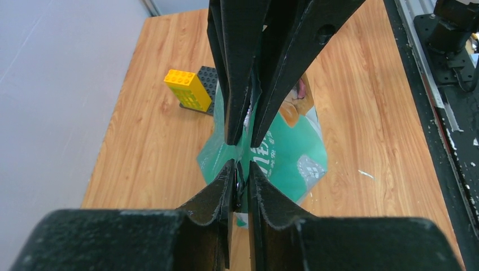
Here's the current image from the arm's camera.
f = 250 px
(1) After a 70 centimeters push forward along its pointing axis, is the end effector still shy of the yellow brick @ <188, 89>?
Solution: No
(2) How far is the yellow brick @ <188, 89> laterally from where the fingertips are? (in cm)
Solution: About 11.0 centimeters left.
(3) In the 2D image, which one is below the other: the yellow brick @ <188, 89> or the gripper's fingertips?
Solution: In the 2D image, the gripper's fingertips are below the yellow brick @ <188, 89>.
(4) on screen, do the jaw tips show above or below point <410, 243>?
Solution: In the picture, the jaw tips are above point <410, 243>.
